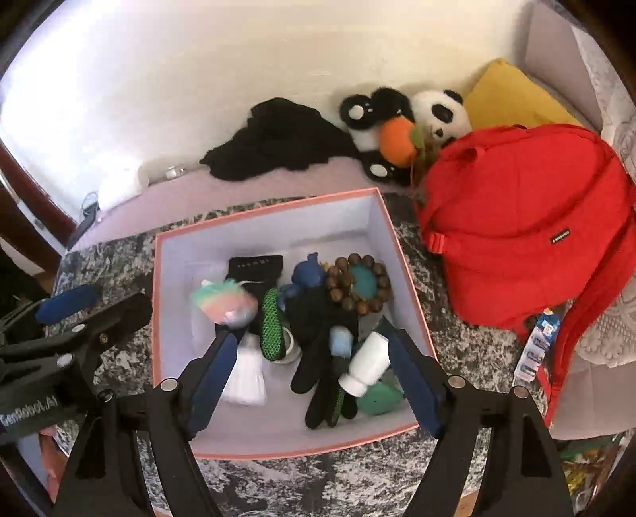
Need depth of pixel column 446, row 102 from the camera. (Unit: mm) Digits only. 415
Based on this photo, what's the distance between pixel column 446, row 102 and pixel column 408, row 237? (Unit: mm) Digits only. 267
how far away is pixel column 408, row 237 from the camera in this shot
(Unit: mm) Digits only. 502
What's the as-the-crow-flies distance from pixel column 505, row 89 to pixel column 474, row 297? (Unit: mm) Digits only. 445
Depth order question: does pixel column 257, row 388 come after pixel column 295, row 262 going away from the camera? Nope
For the log: distance between pixel column 295, row 262 and pixel column 257, row 388? (Unit: mm) Digits only. 213
At what distance from the camera does pixel column 505, row 89 appear? (Unit: mm) Digits only. 406
What distance separates pixel column 466, row 343 from the camera? (Unit: mm) Digits only. 420
